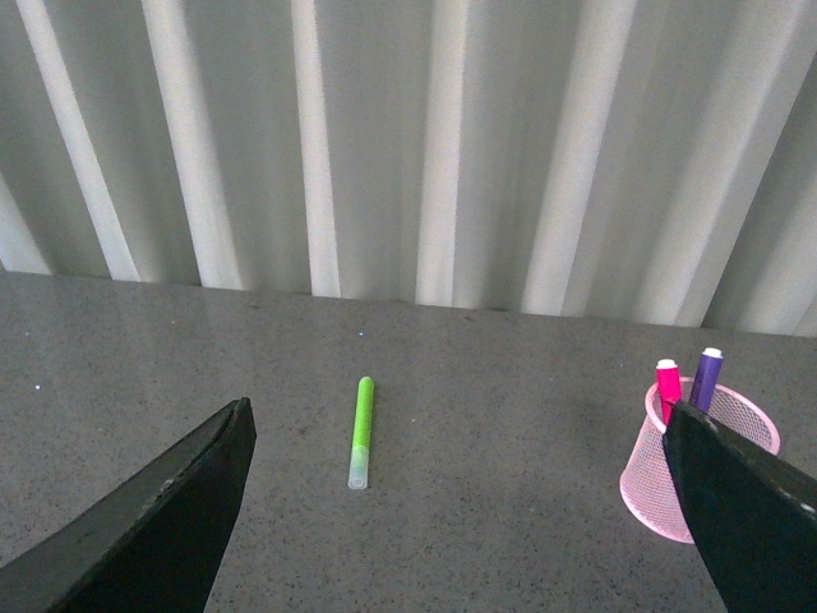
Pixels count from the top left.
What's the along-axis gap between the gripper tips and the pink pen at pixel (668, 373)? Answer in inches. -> 8.4 in
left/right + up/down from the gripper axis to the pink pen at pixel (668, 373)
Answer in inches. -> Right by 6.9 in; down by 5.8 in
